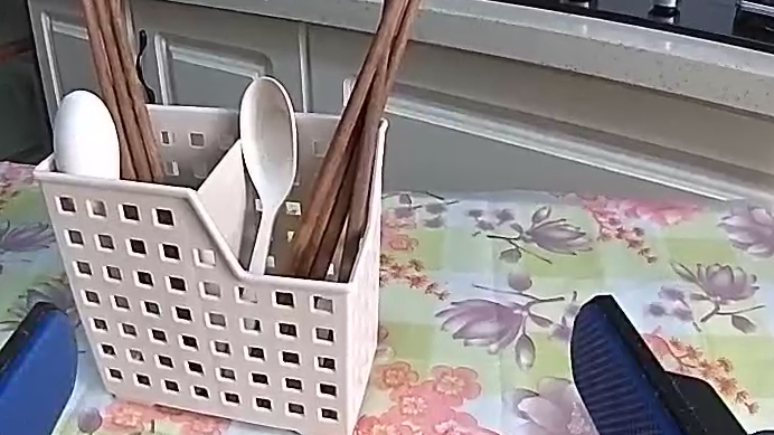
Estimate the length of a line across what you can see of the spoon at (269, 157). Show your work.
Real size ~ 8.1 cm
Edge pixels: (265, 76), (273, 234)
Size in the image = sqrt((273 - 265)**2 + (234 - 76)**2) = 158 px
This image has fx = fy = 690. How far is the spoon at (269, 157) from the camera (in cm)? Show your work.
Distance from the camera = focal length * real size / size in the image = 690 * 8.1 / 158 = 35.4 cm
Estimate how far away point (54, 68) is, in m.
1.359
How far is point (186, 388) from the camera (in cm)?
33.6
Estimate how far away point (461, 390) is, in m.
0.361
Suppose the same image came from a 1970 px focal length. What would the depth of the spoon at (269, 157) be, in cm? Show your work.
Distance from the camera = focal length * real size / size in the image = 1970 * 8.1 / 158 = 101.0 cm
